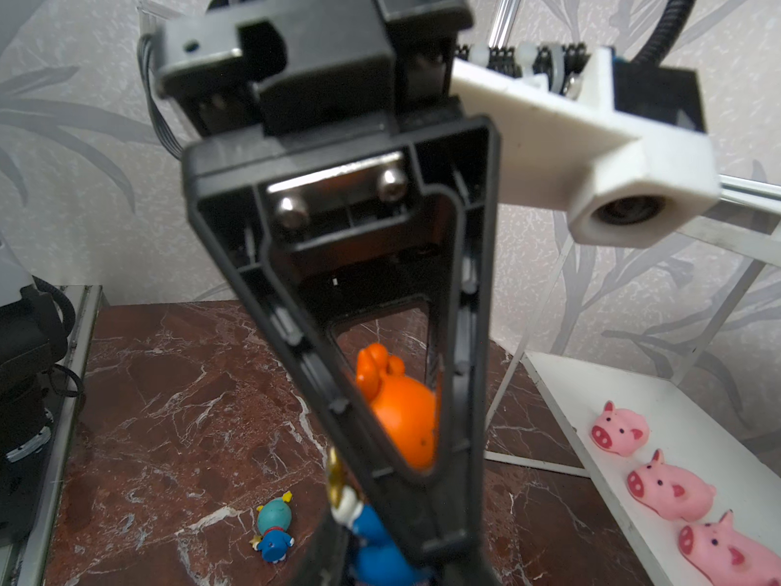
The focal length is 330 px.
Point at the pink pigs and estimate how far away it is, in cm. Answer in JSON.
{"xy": [667, 492], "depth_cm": 21.5}
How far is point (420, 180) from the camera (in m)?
0.067
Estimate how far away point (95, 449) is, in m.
0.336
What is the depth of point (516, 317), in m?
0.755
